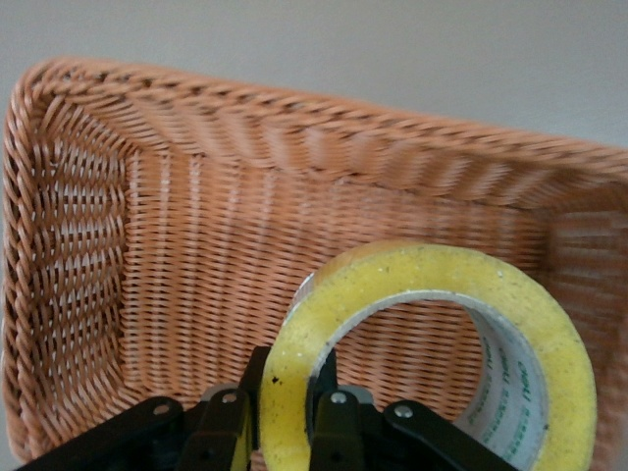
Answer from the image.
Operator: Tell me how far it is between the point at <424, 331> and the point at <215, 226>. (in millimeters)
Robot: approximately 160 mm
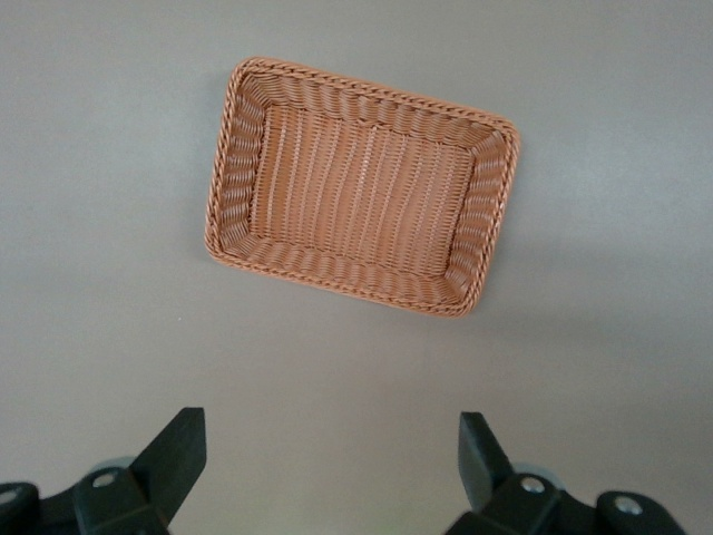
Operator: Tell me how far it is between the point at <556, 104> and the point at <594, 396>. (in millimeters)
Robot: approximately 409 mm
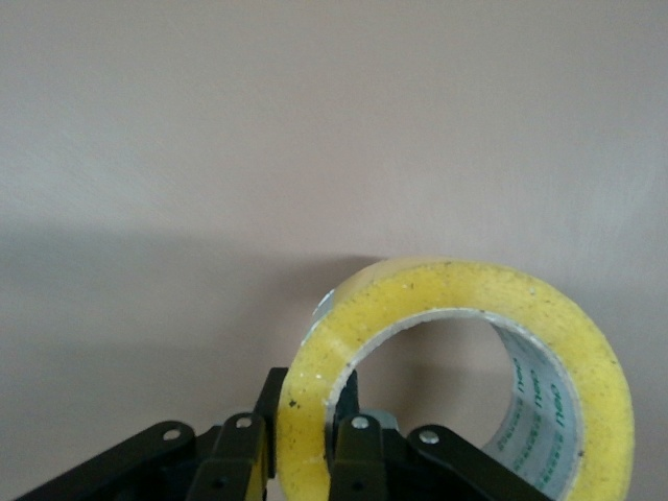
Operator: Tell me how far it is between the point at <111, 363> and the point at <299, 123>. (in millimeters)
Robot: approximately 156 mm
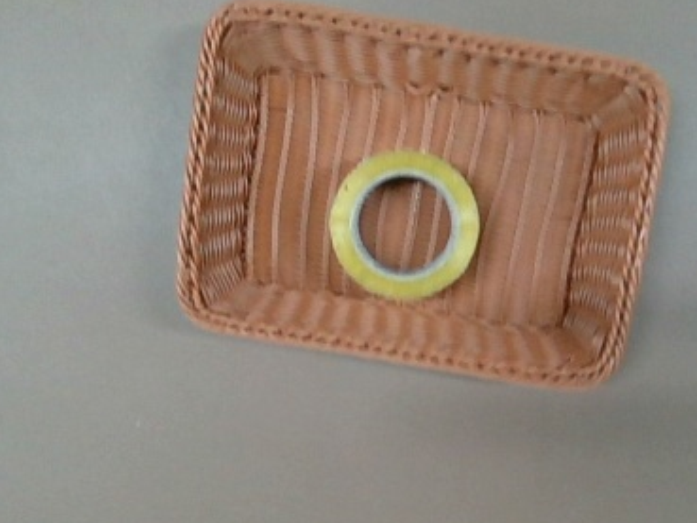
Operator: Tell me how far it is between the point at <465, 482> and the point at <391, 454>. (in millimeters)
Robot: approximately 69 mm
